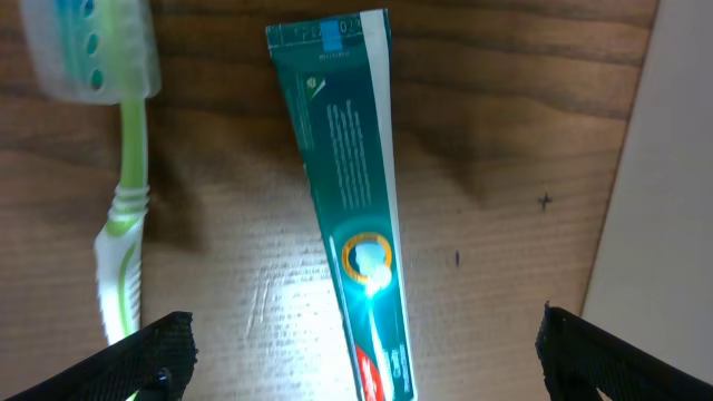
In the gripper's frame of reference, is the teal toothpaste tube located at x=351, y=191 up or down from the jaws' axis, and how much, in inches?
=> up 1.2
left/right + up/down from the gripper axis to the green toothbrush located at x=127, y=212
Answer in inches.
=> left 2.5 / up 1.0
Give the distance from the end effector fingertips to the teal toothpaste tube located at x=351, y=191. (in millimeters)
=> 37
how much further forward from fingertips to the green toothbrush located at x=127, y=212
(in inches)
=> 0.6
